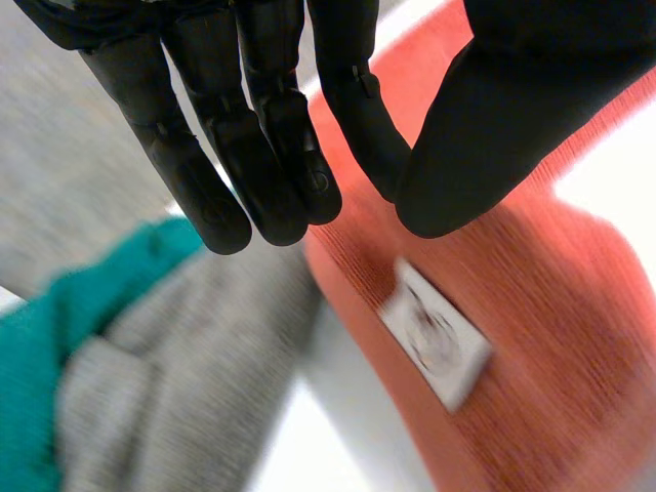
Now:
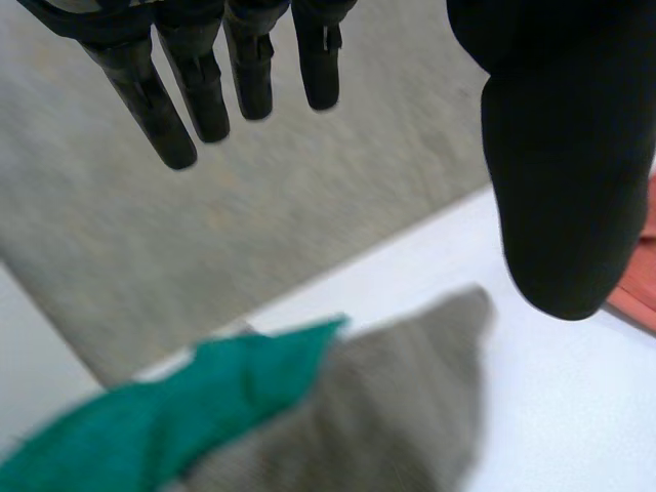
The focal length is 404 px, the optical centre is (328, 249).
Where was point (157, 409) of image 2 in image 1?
[57, 285]
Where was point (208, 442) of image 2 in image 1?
[117, 301]
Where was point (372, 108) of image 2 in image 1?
out of view
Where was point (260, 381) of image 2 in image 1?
[166, 244]
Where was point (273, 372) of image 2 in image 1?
[179, 234]
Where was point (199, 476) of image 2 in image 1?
[115, 331]
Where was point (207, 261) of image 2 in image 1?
[104, 160]
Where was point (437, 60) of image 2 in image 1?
out of view
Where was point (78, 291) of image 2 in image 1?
out of view
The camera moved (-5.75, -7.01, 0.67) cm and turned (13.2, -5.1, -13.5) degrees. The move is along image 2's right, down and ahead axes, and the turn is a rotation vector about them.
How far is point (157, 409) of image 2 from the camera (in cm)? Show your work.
Same point in image 1: (57, 285)
Lens distortion: small
With the camera's turn undone = (57, 285) rotated by (-13.2, 5.1, 13.5) degrees = (88, 317)
Parallax in y = 317 − 409 = -92 px
Pixels from centre = 317 − 249 = 68 px
Depth = (focal length × move down − pixels from centre × move ahead) ÷ parallax = (404 × (-7.01) − 68 × 0.67) ÷ (-92) = (-2832.04 − 45.56) ÷ (-92) = -2877.6 ÷ (-92) = 31.3 cm
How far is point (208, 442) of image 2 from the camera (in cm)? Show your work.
Same point in image 1: (117, 301)
Lens distortion: small
With the camera's turn undone = (117, 301) rotated by (-13.2, 5.1, 13.5) degrees = (136, 347)
Parallax in y = 347 − 442 = -95 px
Pixels from centre = 347 − 249 = 98 px
Depth = (focal length × move down − pixels from centre × move ahead) ÷ parallax = (404 × (-7.01) − 98 × 0.67) ÷ (-95) = (-2832.04 − 65.66) ÷ (-95) = -2897.7 ÷ (-95) = 30.5 cm
